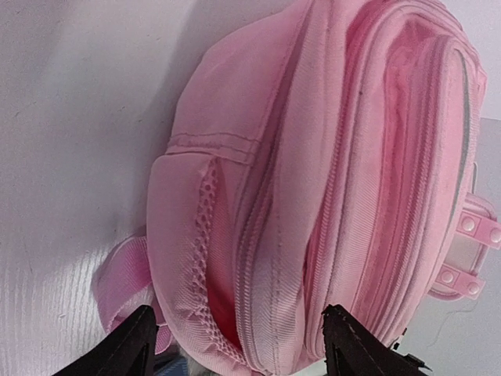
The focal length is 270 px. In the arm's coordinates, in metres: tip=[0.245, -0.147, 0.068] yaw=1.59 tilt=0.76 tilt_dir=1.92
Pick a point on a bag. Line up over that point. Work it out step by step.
Bag: at (311, 180)
Where the gripper would land: (244, 318)
Error right in the picture ~ 0.015 m
Error up in the picture ~ 0.055 m
Picture right, in the arm's axes = (cos(yaw), sin(yaw)) = (cos(1.59), sin(1.59)) = (-0.019, 1.000)
Picture up, in the arm's axes = (-sin(yaw), cos(yaw)) = (-1.000, -0.019)
Move = error right * picture right + error up * picture up = 0.015 * (-0.019, 1.000) + 0.055 * (-1.000, -0.019) = (-0.055, 0.014) m
New position = tip + move = (0.245, -0.147) + (-0.055, 0.014) = (0.190, -0.133) m
Distance to move = sqrt((-0.055)**2 + 0.014**2) = 0.057 m
Lined up before moving (within 0.02 m)? 0.057 >= 0.02, so no
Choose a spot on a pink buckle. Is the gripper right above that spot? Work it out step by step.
Pink buckle: at (466, 285)
Where the gripper would land: (244, 318)
Error right in the picture ~ 0.229 m
Error up in the picture ~ -0.074 m (measured parallel to the ground, though from here the point appears above the landing spot)
Picture right, in the arm's axes = (cos(yaw), sin(yaw)) = (cos(1.59), sin(1.59)) = (-0.019, 1.000)
Picture up, in the arm's axes = (-sin(yaw), cos(yaw)) = (-1.000, -0.019)
Move = error right * picture right + error up * picture up = 0.229 * (-0.019, 1.000) + (-0.074) * (-1.000, -0.019) = (0.070, 0.230) m
New position = tip + move = (0.245, -0.147) + (0.070, 0.230) = (0.315, 0.083) m
Distance to move = sqrt(0.070**2 + 0.230**2) = 0.240 m
Lined up (within 0.02 m)? 0.240 >= 0.02, so no
